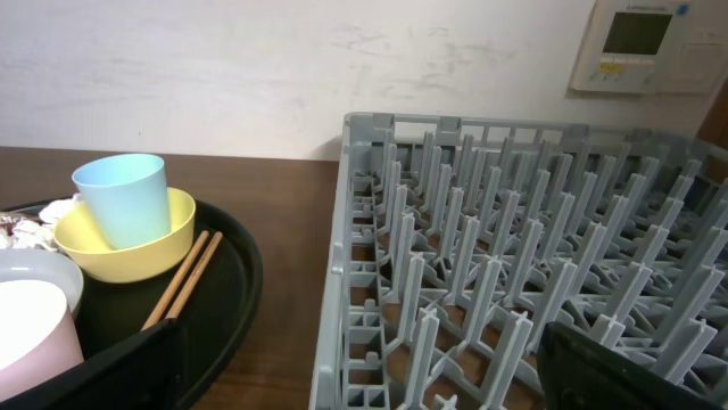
1. In a straight line, how far is the black tray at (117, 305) from the fingertips?
[A] 45 cm [B] 63 cm [C] 31 cm
C
2. Report the distance the pink cup lies ahead of the fingertips along the gripper's heading.
[A] 52 cm [B] 29 cm [C] 95 cm [D] 16 cm
D
3. Do I correct left or right to get aligned with the pink cup?
[A] right [B] left
B
